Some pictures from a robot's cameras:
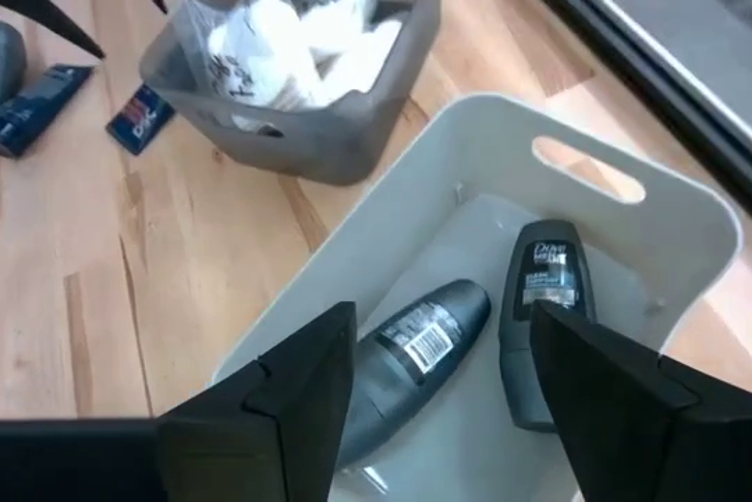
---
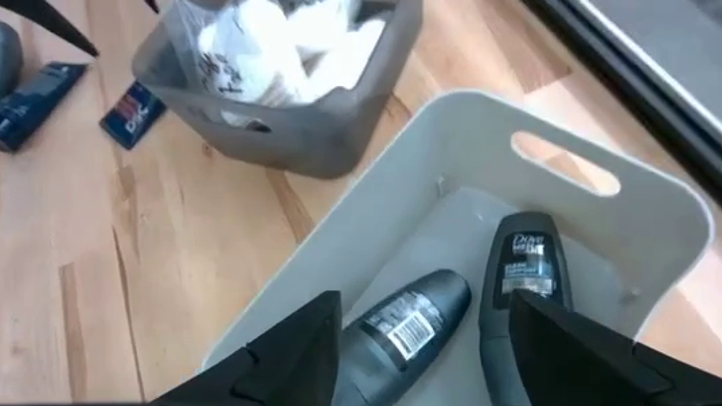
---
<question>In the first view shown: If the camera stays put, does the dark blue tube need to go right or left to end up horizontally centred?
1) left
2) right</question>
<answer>2</answer>
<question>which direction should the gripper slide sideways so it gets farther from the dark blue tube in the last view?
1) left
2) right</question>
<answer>2</answer>
